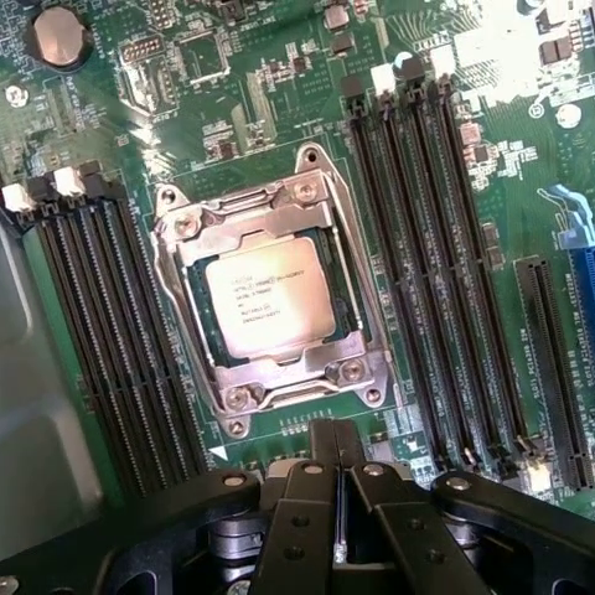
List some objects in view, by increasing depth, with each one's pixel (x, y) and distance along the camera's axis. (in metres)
black PCIe slot: [439, 94], 0.168 m
black RAM slot: [534, 275], 0.174 m
black PCIe slot: [428, 165], 0.178 m
black PCIe slot: [405, 198], 0.180 m
silver CPU processor: [269, 288], 0.183 m
black PCIe slot: [396, 274], 0.184 m
black RAM slot: [101, 269], 0.192 m
black PCIe slot: [103, 394], 0.198 m

